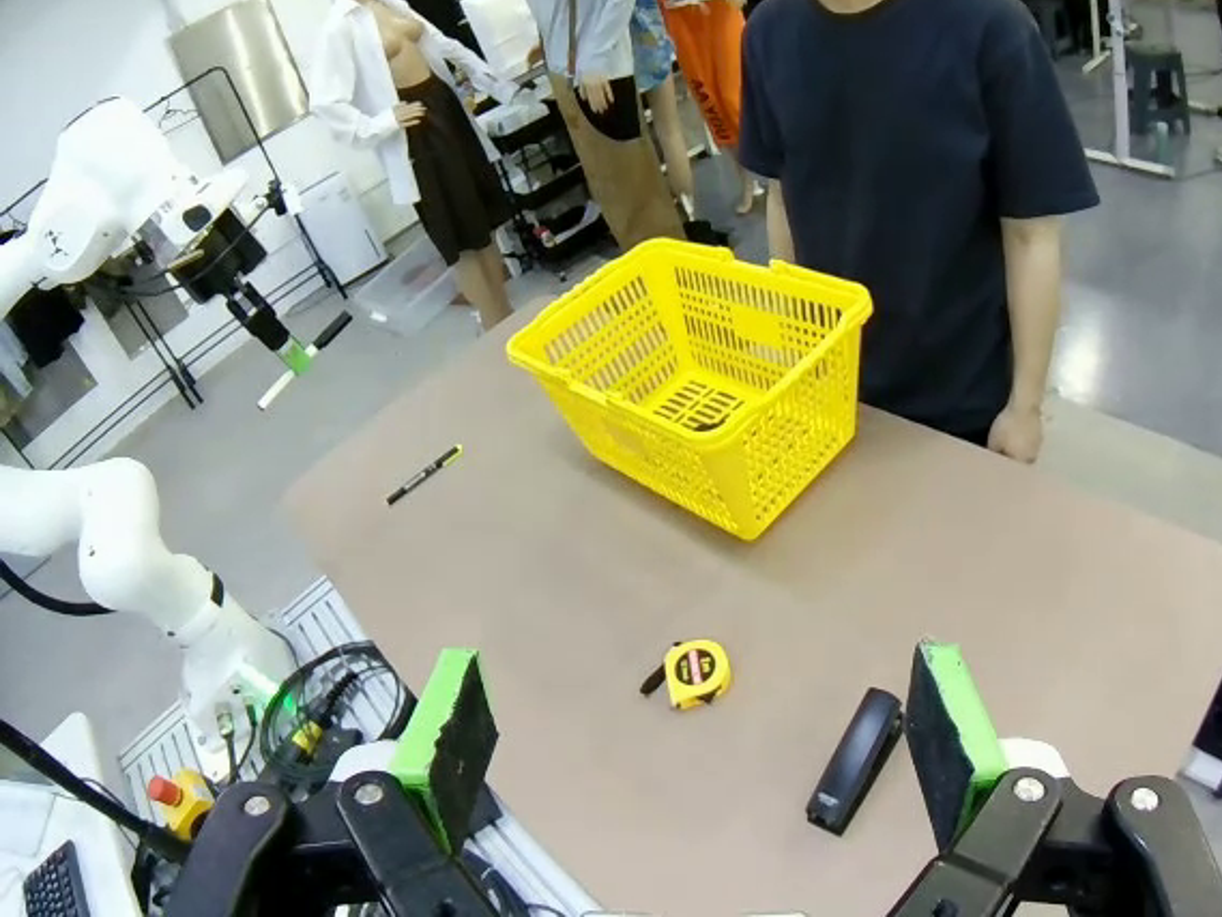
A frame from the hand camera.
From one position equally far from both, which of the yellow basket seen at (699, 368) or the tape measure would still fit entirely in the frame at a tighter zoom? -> The tape measure
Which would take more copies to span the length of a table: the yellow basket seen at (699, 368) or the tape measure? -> The tape measure
